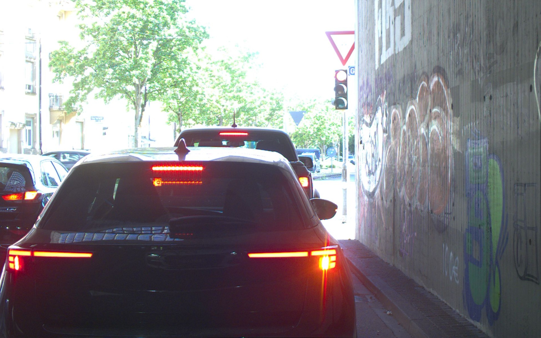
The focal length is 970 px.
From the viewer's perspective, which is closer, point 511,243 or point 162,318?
point 162,318

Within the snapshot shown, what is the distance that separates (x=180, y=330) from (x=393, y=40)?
8.95 m

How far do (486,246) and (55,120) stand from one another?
55940 mm

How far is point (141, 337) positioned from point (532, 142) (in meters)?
3.29

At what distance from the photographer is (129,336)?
14.3 feet

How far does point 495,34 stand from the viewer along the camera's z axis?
290 inches

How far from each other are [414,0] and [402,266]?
3.25 m

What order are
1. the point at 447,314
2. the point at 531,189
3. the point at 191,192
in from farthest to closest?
the point at 447,314, the point at 531,189, the point at 191,192

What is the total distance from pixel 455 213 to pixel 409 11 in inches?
130

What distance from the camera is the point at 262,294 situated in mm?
4345

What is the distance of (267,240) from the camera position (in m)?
4.43

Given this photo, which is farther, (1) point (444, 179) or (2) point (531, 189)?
(1) point (444, 179)

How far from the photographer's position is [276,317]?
14.2ft

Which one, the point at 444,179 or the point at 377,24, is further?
the point at 377,24

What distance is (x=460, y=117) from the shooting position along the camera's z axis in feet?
28.2

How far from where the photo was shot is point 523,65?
6641mm

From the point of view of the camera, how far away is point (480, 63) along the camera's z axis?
7887 mm

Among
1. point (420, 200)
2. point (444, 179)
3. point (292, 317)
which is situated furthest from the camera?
point (420, 200)

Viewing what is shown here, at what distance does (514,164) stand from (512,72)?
25.6 inches

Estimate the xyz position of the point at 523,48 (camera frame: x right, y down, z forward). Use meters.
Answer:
(1.76, -0.81, 6.68)

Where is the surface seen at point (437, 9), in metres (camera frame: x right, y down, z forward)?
(1.70, -1.56, 9.70)

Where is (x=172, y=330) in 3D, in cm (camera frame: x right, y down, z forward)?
(-43, 74, 435)

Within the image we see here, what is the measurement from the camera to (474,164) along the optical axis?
806 cm
